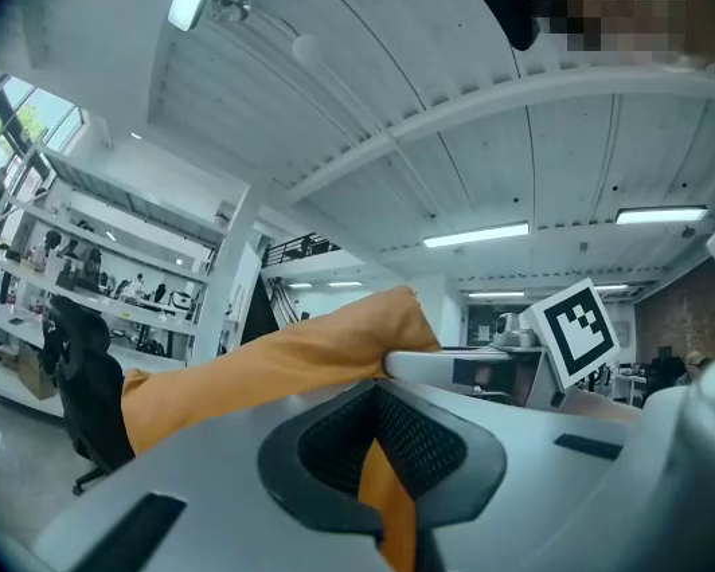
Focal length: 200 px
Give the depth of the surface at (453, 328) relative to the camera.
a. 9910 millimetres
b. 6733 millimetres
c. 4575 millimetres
c
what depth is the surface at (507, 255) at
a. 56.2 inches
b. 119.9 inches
b
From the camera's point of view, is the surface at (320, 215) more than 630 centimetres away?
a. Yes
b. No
b
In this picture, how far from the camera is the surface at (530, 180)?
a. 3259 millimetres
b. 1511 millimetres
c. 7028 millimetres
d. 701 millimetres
b
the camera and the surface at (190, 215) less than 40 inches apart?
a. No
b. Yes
a
